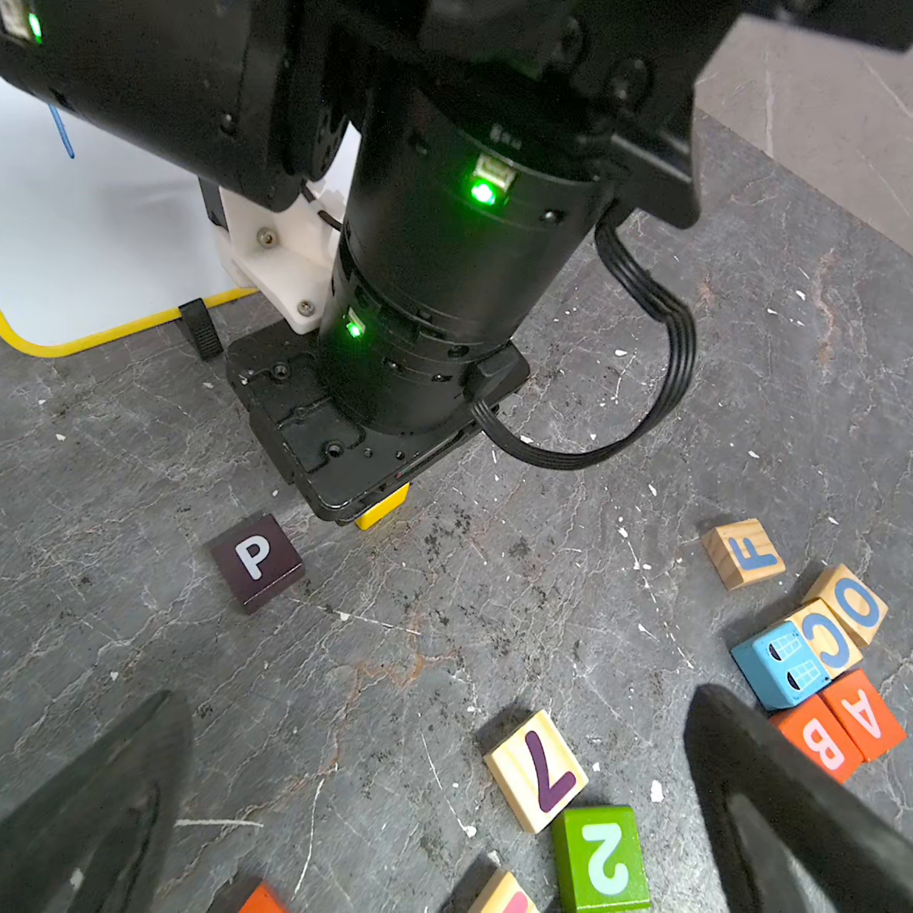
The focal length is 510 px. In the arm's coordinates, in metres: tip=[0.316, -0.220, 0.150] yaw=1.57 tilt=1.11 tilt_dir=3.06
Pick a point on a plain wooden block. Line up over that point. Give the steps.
Plain wooden block: at (746, 559)
Spot straight below the gripper: (385, 785)
Offset right in the image ≈ 0.187 m
Offset up in the image ≈ 0.095 m
Image right, in the arm's axes = (cos(yaw), sin(yaw)) = (cos(1.57), sin(1.57)) = (0.001, 1.000)
Image up, in the arm's axes = (-sin(yaw), cos(yaw)) = (-1.000, 0.001)
Move = offset right · image right + offset up · image up = 0.187 · (0.001, 1.000) + 0.095 · (-1.000, 0.001) = (-0.095, 0.187) m
Goal = tip + move = (0.316, -0.220) + (-0.095, 0.187) = (0.221, -0.033) m
Length of the move = √((-0.095)² + 0.187²) = 0.210 m
Lined up before the move (within 0.02 m)? 0.210 ≥ 0.02, so no
